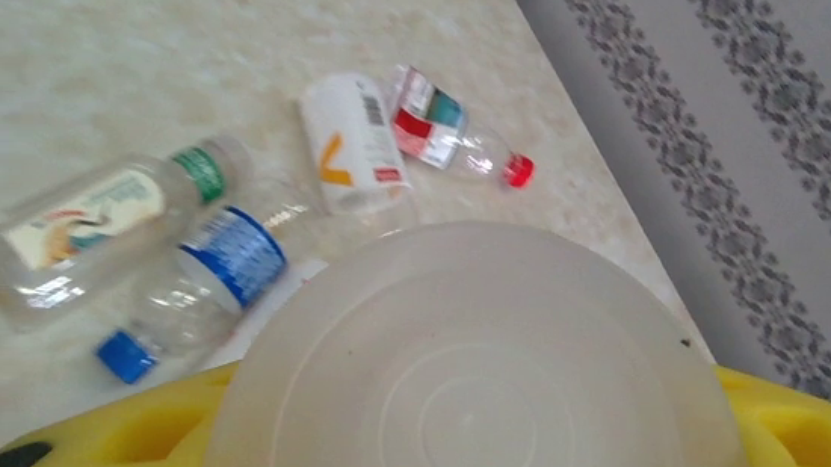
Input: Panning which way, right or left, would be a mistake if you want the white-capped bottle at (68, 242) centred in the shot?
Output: right
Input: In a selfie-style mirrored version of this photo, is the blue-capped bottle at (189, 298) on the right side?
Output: yes
